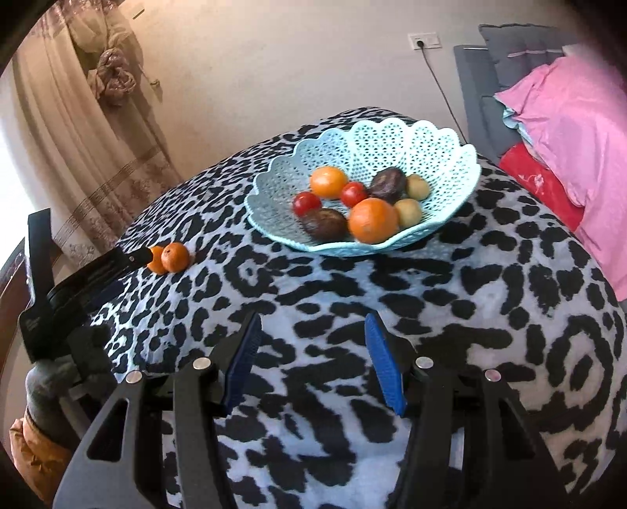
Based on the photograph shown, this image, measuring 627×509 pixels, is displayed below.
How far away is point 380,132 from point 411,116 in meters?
1.056

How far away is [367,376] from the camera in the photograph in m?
0.129

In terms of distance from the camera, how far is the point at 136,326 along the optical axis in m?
0.239

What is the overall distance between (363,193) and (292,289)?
11.0cm

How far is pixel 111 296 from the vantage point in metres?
0.224

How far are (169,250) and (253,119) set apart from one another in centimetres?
106.0

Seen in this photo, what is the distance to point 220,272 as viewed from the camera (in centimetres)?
24.8

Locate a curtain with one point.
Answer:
(98, 129)

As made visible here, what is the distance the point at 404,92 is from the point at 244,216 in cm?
115.8

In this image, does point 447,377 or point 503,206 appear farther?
point 503,206

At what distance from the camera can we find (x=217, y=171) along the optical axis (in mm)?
506

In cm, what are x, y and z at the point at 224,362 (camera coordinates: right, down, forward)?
(-3.1, 3.8, 7.7)

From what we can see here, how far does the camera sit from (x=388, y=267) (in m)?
0.179

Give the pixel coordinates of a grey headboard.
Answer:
[509,43]

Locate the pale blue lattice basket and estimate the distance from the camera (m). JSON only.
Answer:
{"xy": [438, 156], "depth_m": 0.211}

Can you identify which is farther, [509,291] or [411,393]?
[509,291]

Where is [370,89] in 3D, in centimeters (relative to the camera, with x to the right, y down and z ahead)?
(29.3, -82.8, 95.8)

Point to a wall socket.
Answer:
(425, 40)

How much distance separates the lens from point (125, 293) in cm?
30.7

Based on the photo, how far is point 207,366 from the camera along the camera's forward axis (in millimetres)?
72

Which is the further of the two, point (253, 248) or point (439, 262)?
point (253, 248)
